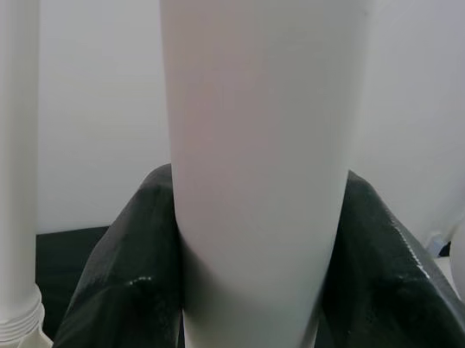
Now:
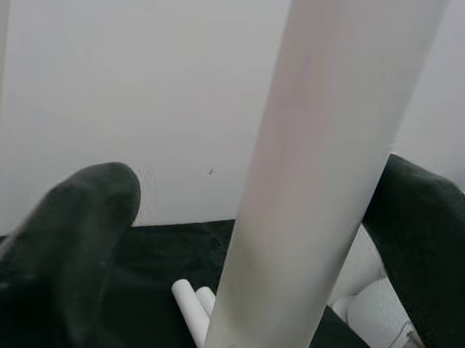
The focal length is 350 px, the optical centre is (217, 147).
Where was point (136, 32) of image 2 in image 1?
[160, 21]
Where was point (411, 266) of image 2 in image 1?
on the gripper
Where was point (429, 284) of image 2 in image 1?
on the gripper
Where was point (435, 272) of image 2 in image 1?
on the gripper
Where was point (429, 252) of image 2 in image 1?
on the gripper
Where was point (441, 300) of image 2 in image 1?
on the gripper
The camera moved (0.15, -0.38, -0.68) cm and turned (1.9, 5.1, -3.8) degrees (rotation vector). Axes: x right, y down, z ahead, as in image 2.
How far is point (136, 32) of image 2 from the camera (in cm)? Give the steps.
In image 1: (160, 21)
Lens distortion: small
Without the rotation = (160, 21) rotated by (-1.9, -5.1, 3.8) degrees = (137, 27)
Shift in y = 27 - 32 = -5 px, too small to triangulate
Depth ≈ 44.9 cm
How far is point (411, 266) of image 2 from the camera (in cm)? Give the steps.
In image 1: it moves with the camera, so can't triangulate
Depth ≈ 7.3 cm
